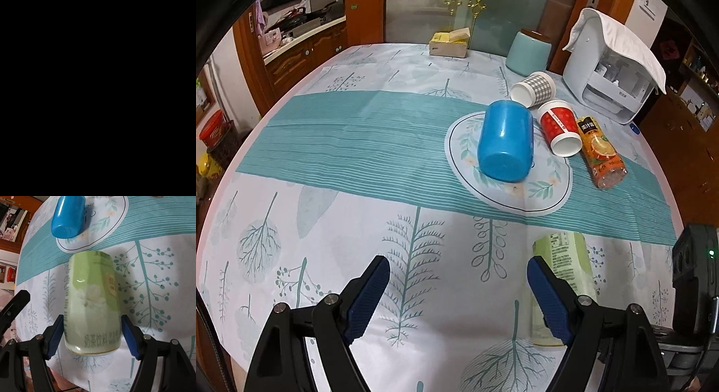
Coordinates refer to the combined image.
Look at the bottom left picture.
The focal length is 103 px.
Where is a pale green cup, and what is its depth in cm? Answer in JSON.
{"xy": [92, 306], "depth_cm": 8.9}
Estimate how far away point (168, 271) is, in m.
0.10
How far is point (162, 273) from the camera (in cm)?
10.2
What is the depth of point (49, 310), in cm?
22.4
